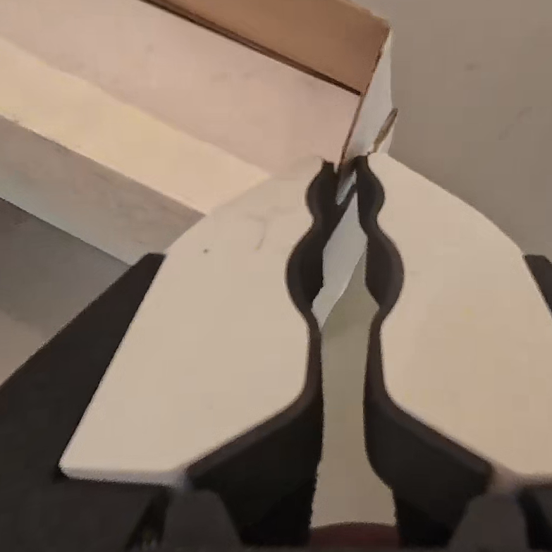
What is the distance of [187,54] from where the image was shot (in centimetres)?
15.7

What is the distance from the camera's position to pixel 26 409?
7.7cm

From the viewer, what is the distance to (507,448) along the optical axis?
66mm

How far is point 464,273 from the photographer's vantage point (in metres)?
0.088

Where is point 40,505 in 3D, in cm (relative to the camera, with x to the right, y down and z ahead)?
(-2.4, 2.3, 6.7)

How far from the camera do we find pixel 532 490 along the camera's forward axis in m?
0.062

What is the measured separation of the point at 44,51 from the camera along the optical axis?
159 mm

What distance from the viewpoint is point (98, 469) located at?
7.0cm

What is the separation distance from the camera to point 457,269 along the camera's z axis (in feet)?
0.293

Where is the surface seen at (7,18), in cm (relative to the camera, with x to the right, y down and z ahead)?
(-7.4, -7.4, 16.2)

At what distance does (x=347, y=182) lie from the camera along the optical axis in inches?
5.35

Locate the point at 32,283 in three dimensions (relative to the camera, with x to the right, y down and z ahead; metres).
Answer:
(-0.097, 0.000, 0.252)
